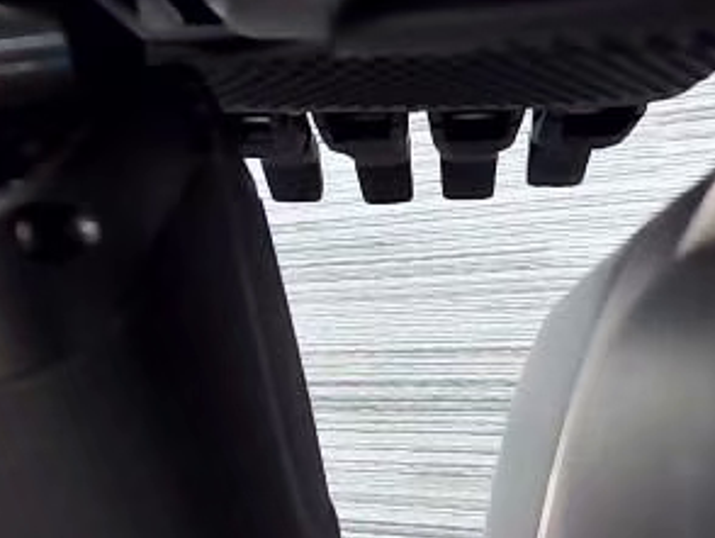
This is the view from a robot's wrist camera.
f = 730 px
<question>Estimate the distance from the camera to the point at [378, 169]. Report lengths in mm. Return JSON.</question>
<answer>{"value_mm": 126}</answer>
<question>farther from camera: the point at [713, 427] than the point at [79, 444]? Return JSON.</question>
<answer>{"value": true}</answer>
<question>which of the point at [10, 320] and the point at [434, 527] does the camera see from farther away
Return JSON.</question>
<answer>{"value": "point at [434, 527]"}</answer>
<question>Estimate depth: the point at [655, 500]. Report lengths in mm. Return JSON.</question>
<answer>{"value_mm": 69}</answer>
